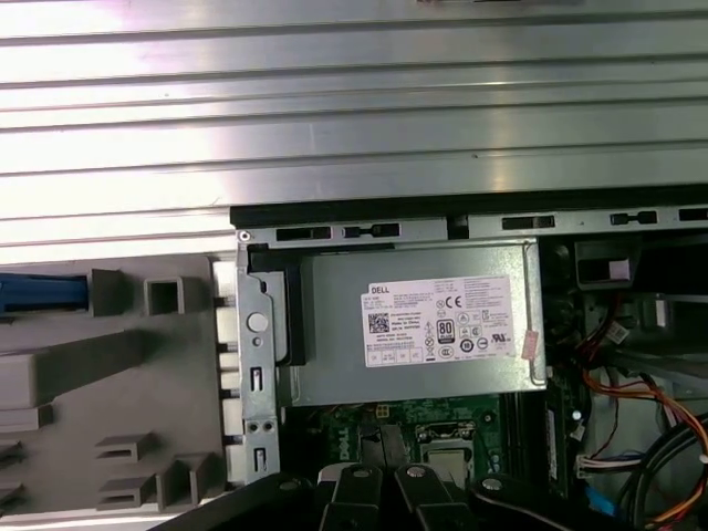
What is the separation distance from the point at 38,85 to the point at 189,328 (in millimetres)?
253

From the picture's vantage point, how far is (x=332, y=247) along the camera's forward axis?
21.6 cm

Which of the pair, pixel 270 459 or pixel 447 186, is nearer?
pixel 270 459

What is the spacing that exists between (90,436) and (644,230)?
43.0 centimetres

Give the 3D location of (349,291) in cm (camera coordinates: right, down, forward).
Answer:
(-0.3, 1.0, 22.3)

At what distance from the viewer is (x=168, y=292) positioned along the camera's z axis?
0.353m

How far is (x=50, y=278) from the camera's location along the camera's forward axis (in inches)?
11.84

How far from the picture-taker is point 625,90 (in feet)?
1.290

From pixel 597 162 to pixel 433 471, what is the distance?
0.373m

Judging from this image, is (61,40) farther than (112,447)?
Yes

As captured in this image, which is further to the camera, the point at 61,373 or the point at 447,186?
the point at 447,186

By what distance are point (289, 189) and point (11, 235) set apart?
0.245m

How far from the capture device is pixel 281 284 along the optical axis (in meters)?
0.210

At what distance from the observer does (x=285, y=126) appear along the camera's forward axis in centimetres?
38.5

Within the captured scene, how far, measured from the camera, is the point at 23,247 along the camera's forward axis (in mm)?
377

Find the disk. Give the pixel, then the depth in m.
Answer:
(39, 292), 0.284 m

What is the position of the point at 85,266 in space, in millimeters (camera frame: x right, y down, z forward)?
(-231, -4, 373)

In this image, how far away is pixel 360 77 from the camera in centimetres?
38.8
